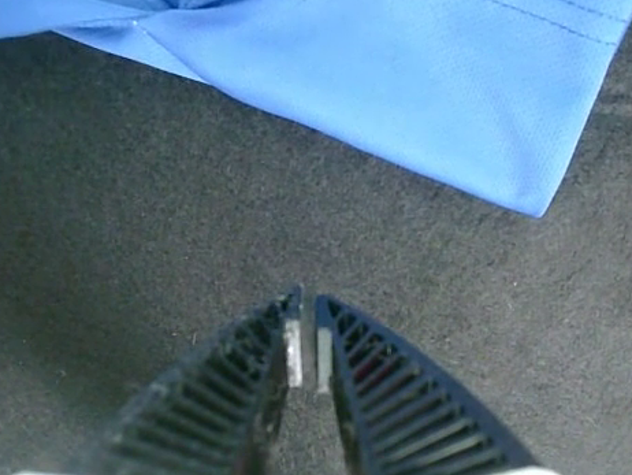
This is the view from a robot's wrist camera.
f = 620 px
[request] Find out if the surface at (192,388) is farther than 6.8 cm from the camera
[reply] Yes.
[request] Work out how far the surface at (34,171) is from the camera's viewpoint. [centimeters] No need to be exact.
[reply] 22
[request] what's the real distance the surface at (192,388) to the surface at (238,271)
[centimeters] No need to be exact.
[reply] 14
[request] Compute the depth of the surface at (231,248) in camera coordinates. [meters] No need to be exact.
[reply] 0.23
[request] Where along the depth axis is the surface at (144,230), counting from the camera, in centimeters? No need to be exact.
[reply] 23
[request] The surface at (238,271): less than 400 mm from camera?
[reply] Yes.
